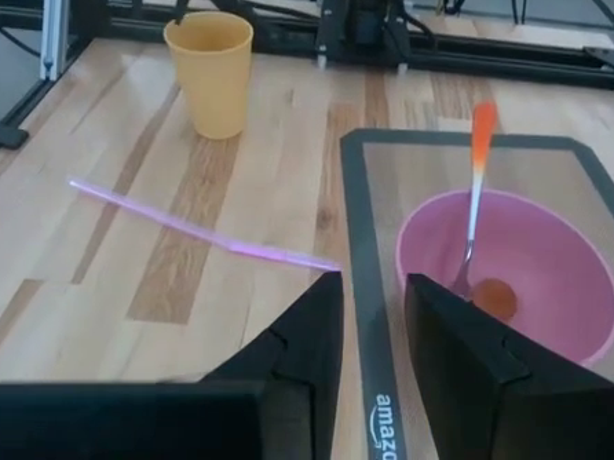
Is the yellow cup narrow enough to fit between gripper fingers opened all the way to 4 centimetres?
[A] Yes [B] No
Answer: B
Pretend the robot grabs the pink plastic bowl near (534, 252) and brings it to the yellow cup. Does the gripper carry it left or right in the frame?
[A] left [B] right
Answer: A
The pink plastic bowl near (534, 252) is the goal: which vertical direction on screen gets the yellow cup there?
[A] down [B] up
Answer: A
